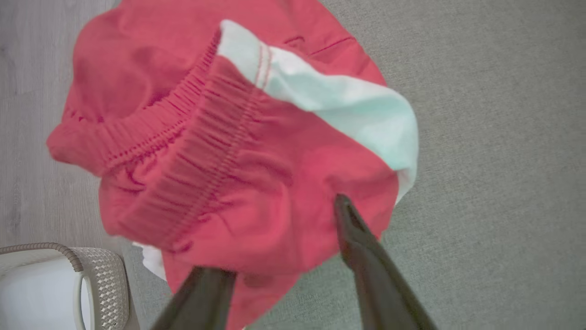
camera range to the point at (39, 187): 0.52 m
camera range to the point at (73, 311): 0.39 m
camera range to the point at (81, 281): 0.40 m
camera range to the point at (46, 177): 0.53 m
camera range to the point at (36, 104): 0.58 m
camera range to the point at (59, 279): 0.42 m
